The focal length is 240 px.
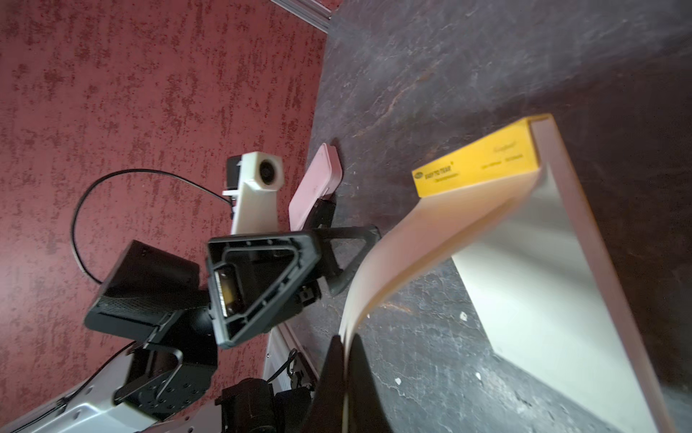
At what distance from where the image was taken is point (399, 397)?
0.273 metres

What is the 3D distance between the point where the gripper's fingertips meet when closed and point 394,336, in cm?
22.4

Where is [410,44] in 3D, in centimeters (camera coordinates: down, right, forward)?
(-21.5, 9.5, 33.5)

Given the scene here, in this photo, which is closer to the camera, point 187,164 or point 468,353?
point 468,353

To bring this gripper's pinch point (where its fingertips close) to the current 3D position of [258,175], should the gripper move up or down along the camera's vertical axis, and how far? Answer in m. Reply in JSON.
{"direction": "up", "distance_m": 0.080}

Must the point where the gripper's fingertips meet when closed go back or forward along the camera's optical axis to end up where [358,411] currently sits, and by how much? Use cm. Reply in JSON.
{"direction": "back", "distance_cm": 3.4}

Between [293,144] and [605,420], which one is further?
[293,144]

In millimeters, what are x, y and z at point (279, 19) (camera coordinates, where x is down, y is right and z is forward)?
(-450, -157, 610)

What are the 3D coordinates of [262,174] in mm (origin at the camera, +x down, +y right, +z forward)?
(-31, -71, 217)

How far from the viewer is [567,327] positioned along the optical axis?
130 mm

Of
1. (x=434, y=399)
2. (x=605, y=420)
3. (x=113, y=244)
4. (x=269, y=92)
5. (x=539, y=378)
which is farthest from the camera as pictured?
(x=269, y=92)

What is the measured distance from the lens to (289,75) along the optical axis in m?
0.638

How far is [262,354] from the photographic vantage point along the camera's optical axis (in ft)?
2.275

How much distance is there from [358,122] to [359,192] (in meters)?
0.119

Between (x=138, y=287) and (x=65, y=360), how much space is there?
0.525m

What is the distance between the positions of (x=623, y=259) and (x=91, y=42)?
77.5 cm

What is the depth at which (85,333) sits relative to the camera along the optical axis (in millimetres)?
488

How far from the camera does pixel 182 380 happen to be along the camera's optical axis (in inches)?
8.72

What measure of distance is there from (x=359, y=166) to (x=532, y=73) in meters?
0.244

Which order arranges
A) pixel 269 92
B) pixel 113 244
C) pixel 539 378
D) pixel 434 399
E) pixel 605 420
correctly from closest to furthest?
pixel 605 420 < pixel 539 378 < pixel 434 399 < pixel 113 244 < pixel 269 92

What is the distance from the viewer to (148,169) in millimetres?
511

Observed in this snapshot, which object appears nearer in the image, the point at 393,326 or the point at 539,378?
the point at 539,378

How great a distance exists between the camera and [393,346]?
0.292 m

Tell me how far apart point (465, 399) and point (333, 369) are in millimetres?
207

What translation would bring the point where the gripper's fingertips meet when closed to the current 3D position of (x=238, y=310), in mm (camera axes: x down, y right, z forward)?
(8, -66, 59)

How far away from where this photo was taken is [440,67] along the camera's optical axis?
0.928 ft

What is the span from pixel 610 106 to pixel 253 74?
2.091 ft
